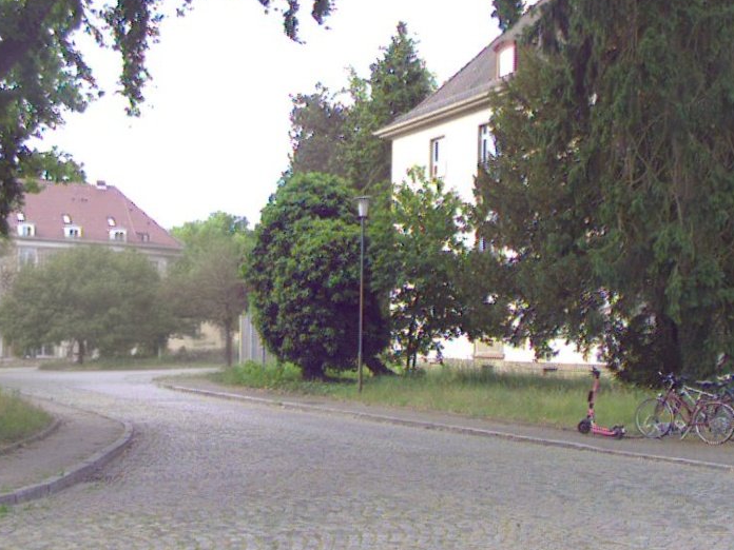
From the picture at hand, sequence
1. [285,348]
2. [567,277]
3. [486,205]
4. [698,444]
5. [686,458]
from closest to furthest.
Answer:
[686,458] → [698,444] → [567,277] → [486,205] → [285,348]

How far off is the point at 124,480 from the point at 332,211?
23282 millimetres

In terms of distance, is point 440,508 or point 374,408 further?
point 374,408

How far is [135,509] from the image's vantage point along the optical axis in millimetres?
9169

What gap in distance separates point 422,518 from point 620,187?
17.6 metres

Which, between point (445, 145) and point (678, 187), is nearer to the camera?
point (678, 187)

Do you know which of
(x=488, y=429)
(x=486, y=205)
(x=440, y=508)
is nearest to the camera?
(x=440, y=508)

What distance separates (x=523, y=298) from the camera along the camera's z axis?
1140 inches

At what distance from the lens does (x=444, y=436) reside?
54.6 feet

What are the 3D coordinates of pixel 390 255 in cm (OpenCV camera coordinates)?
(64, -55, 3167)

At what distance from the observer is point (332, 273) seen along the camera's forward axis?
31.4 m

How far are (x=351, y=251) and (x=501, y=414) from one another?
10.8 metres

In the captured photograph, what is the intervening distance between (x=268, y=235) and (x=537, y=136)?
10122 mm

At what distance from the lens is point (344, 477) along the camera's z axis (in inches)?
452

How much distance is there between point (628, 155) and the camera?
25800 millimetres

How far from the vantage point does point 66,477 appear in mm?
11712

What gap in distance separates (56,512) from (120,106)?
15.9 m

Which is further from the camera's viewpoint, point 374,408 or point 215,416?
point 374,408

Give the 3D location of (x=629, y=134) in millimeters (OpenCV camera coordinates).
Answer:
(6147, -3186, 26089)

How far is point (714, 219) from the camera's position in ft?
96.0

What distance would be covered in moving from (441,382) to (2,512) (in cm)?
1927

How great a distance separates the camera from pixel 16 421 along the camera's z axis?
1547 cm

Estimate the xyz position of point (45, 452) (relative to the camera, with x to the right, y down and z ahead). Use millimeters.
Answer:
(-4144, 2198, 12894)
